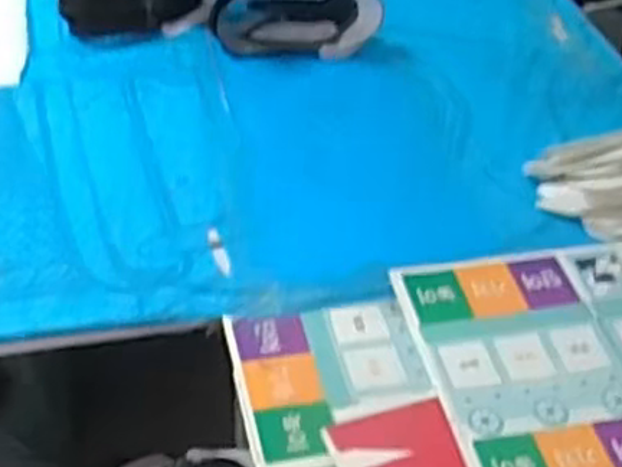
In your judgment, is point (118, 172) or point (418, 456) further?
point (118, 172)

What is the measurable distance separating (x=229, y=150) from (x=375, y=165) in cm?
22.3

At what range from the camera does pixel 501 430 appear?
105.0 cm

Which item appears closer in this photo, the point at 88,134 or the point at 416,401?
the point at 416,401

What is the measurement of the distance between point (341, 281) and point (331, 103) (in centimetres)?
42.9

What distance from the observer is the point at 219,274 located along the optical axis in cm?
120.4

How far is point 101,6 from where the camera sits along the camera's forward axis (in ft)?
5.329

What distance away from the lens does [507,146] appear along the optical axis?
1.458m

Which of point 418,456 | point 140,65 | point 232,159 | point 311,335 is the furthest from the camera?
point 140,65

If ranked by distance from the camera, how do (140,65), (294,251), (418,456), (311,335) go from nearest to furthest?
(418,456) → (311,335) → (294,251) → (140,65)

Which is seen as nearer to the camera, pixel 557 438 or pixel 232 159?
pixel 557 438

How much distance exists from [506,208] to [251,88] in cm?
47.6

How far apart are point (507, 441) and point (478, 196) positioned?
16.82 inches

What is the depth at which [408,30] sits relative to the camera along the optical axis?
1.730 metres

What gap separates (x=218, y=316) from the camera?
3.832ft

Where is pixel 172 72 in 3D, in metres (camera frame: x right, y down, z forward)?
(-0.233, -0.268, 1.553)

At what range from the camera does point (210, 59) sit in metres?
1.583

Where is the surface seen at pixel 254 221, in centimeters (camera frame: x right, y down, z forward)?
(-8.0, -1.7, 130.3)

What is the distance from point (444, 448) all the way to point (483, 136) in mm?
613

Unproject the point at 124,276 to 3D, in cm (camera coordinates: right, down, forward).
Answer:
(-24.2, 5.5, 119.8)

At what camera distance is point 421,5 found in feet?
5.887

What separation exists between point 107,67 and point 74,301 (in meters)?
0.548

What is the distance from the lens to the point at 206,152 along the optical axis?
55.42 inches
